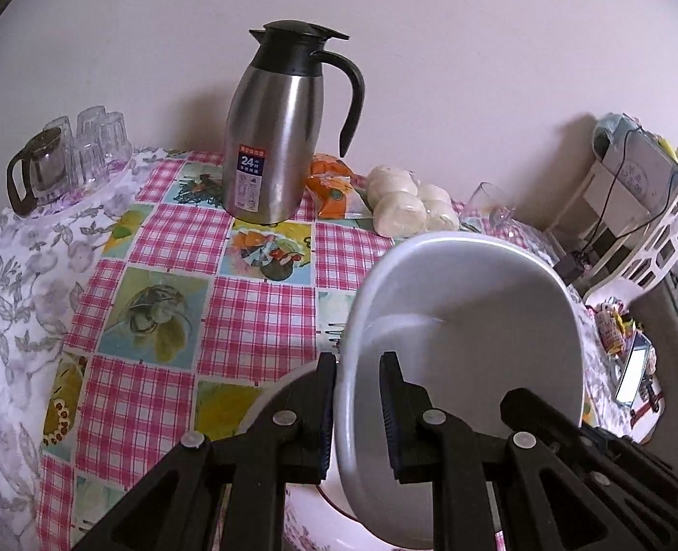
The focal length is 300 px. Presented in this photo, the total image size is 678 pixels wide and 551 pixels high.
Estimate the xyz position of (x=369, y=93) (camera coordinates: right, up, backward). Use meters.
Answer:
(0.052, 0.337, -0.476)

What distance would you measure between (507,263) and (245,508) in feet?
0.41

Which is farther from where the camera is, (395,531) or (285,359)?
(285,359)

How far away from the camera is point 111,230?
0.33m

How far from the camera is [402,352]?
0.14m

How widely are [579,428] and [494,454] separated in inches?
2.24

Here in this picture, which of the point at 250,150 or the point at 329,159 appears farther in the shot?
the point at 329,159

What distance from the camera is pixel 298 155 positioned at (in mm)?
365

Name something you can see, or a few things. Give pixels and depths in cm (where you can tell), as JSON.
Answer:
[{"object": "steel thermal jug", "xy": [278, 144], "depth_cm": 33.6}, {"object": "small glass pot", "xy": [34, 174]}]

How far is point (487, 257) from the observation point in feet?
0.37

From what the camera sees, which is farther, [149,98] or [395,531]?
[149,98]

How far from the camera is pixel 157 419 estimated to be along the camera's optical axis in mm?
219

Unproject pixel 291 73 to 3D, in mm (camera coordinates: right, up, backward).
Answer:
(-58, 231, -283)

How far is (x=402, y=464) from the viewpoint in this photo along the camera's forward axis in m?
0.06

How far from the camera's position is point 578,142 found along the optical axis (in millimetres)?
539

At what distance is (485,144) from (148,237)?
66.4 centimetres

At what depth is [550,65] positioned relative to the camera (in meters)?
0.40

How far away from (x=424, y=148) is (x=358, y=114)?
11.54 inches
